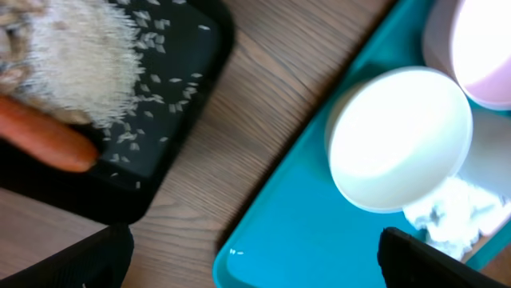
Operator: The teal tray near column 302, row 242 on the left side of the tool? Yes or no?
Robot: No
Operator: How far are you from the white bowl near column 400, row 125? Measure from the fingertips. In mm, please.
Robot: Around 208 millimetres
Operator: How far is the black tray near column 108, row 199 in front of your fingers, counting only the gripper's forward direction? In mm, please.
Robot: Around 109 millimetres
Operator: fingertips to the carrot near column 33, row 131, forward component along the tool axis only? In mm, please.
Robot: Around 102 millimetres
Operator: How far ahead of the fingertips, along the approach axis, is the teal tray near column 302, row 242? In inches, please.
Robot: Around 5.5 inches
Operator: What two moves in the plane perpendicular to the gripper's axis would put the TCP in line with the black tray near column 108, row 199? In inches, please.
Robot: 5.0 inches to the left; 2.7 inches down
